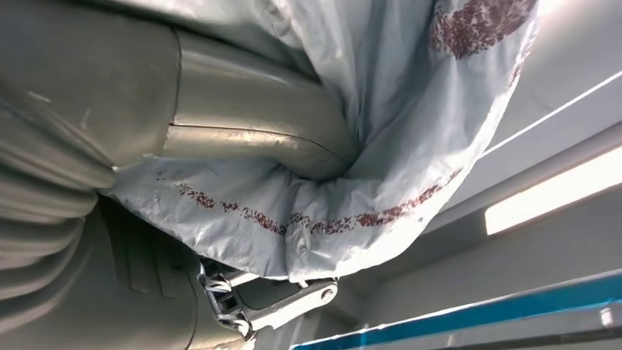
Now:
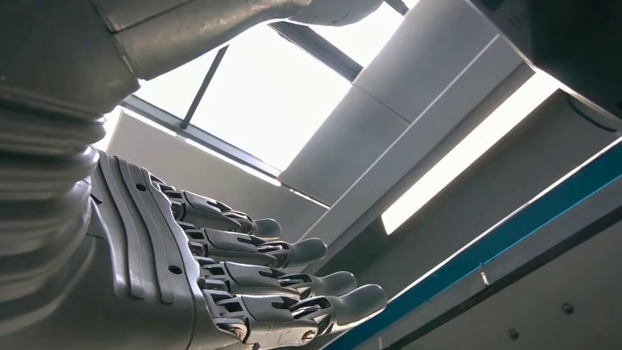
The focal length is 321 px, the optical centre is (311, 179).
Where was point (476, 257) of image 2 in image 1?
[600, 292]
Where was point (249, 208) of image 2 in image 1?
hidden
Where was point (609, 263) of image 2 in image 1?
out of view
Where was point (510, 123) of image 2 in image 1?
out of view
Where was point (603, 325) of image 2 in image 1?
out of view
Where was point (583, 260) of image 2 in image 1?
out of view
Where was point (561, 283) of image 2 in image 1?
out of view
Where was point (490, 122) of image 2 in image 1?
out of view
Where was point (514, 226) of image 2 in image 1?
out of view
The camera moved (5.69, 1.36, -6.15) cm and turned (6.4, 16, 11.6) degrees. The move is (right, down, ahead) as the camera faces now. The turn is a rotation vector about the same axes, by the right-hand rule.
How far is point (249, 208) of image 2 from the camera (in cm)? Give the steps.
In image 1: hidden, so can't triangulate
Depth by eye ≈ 373.3 cm
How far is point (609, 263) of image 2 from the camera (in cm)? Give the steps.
In image 1: out of view, so can't triangulate
Depth by eye ≈ 197.2 cm
